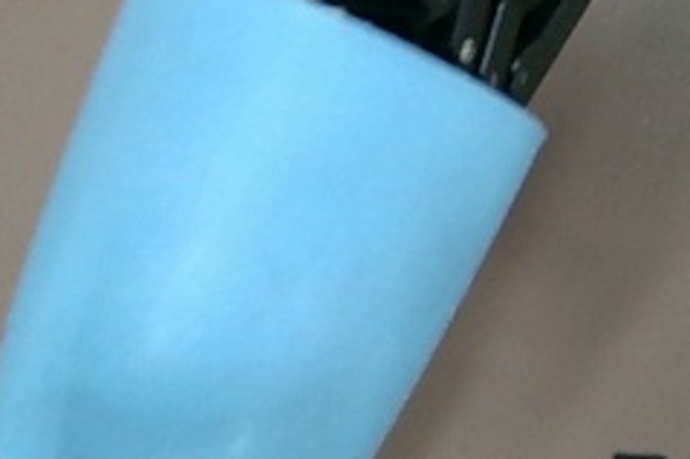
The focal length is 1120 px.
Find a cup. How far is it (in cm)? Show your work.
Location: (238, 318)
Edges: (32, 242), (394, 423)
Span in the image = sqrt((394 - 32)^2 + (423 - 242)^2) = 405 px
True span: about 8.1 cm
Depth = focal length * true span / span in the image = 1120 * 8.1 / 405 = 22.4 cm
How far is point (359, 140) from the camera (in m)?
0.205
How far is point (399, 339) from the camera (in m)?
0.218
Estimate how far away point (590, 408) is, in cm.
44.9
